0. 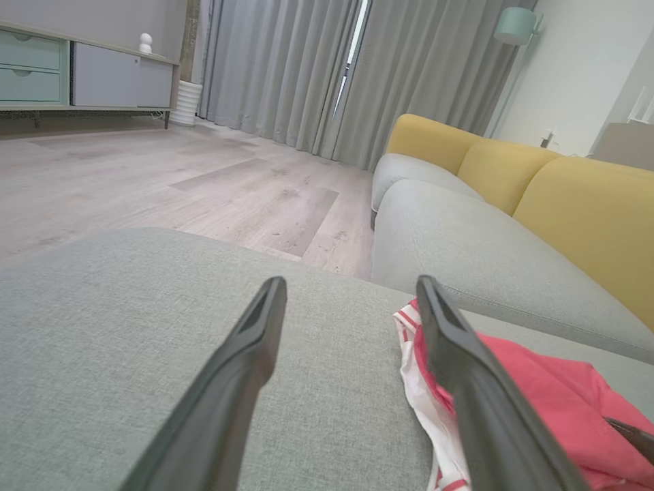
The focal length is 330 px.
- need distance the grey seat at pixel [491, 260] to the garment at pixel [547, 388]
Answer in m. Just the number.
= 0.50
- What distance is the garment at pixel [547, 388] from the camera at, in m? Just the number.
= 0.23
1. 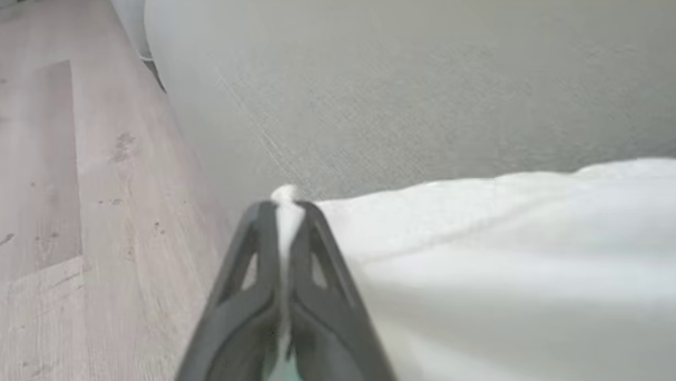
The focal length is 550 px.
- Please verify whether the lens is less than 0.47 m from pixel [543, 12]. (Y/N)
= N
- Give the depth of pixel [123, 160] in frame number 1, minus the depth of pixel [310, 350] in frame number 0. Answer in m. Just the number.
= 0.94
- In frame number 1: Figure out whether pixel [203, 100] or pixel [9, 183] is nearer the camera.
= pixel [203, 100]
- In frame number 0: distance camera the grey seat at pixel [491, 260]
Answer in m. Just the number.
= 0.68
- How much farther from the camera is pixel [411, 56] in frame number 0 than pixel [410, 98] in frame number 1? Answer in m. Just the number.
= 2.74
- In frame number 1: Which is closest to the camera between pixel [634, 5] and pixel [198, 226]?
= pixel [634, 5]
